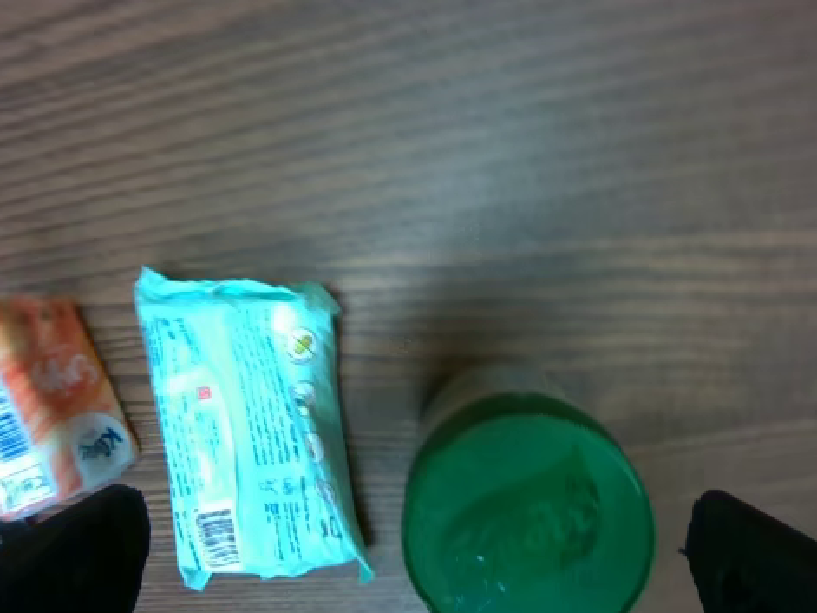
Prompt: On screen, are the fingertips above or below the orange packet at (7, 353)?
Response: below

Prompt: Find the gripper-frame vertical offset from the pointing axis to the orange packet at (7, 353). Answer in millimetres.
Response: down by 21 mm

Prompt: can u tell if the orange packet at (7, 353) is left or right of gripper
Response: left

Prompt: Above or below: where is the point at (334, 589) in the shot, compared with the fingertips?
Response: below

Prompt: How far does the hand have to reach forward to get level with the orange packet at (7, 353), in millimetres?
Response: approximately 93 mm

